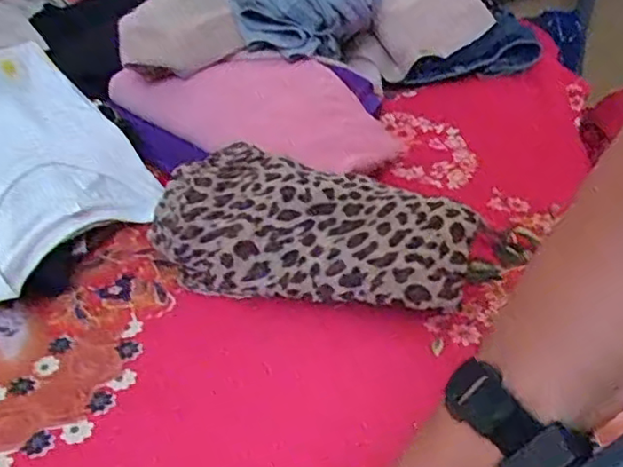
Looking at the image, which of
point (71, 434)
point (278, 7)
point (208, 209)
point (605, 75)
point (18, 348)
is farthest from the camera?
point (605, 75)

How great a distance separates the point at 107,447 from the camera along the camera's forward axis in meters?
0.439

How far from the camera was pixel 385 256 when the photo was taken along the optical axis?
0.521m

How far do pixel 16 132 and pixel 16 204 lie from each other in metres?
0.075

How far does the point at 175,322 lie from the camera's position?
525 millimetres

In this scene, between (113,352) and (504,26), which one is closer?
(113,352)

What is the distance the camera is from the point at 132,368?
1.605 ft

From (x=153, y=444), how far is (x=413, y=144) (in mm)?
473

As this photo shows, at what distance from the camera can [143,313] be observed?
0.531 meters

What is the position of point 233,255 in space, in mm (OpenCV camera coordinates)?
(-65, 18, 537)

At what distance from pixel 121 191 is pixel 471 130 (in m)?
0.552

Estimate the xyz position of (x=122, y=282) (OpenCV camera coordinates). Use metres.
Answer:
(-0.166, 0.043, 0.565)

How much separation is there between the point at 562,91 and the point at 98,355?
794mm

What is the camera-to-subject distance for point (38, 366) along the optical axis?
19.10 inches

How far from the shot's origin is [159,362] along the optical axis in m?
0.493

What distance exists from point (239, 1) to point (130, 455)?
519 mm

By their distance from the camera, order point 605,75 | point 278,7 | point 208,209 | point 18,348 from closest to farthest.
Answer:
1. point 18,348
2. point 208,209
3. point 278,7
4. point 605,75

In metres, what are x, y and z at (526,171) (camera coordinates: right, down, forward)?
(0.342, -0.098, 1.016)

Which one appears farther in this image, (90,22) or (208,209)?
(90,22)

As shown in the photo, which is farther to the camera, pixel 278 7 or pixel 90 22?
pixel 90 22

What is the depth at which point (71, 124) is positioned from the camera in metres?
0.597

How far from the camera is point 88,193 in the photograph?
0.570 metres

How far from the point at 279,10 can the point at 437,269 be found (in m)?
0.389
